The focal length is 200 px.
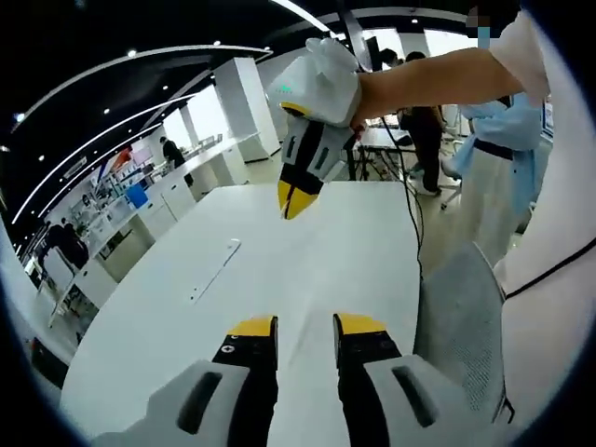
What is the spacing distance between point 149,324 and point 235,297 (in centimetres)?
34.9

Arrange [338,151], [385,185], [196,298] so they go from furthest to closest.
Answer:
[385,185], [196,298], [338,151]

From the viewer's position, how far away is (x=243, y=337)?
0.273ft

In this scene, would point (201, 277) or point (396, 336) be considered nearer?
point (396, 336)

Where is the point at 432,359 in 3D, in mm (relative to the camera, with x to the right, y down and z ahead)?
(237, 250, 238)

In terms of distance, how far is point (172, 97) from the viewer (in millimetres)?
3717

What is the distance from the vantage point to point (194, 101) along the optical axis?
4.191 metres

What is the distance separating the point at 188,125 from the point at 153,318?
616.2 cm

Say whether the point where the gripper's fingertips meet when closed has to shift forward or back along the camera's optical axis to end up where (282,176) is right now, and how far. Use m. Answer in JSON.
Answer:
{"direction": "forward", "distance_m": 0.106}

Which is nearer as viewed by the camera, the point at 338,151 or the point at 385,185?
the point at 338,151

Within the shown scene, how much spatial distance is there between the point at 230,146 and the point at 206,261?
2.790m

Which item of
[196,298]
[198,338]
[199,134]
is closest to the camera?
[198,338]

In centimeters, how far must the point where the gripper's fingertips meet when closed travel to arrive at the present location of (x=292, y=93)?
15.4

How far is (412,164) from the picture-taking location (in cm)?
223.9

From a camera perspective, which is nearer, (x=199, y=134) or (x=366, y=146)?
(x=366, y=146)

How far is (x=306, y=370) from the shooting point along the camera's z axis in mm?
301

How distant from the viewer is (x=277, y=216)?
75.6 cm

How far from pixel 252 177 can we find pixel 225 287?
3.097 metres

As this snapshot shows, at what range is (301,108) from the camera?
14.5 cm

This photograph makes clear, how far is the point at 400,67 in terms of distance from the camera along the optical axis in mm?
156

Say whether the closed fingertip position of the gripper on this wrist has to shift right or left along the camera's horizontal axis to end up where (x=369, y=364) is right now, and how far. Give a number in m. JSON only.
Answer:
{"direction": "right", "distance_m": 0.027}

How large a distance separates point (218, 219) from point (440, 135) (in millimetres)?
2020

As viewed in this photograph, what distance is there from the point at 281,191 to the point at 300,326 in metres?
0.301

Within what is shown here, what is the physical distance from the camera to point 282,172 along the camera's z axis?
23.0cm

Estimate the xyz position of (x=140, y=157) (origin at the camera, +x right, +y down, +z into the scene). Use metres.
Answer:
(-4.166, -1.679, 3.525)

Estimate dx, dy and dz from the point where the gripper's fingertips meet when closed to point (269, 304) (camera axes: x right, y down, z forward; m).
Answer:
(-0.080, 0.148, 0.324)

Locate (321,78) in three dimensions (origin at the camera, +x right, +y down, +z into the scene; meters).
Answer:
(0.014, -0.113, 0.123)
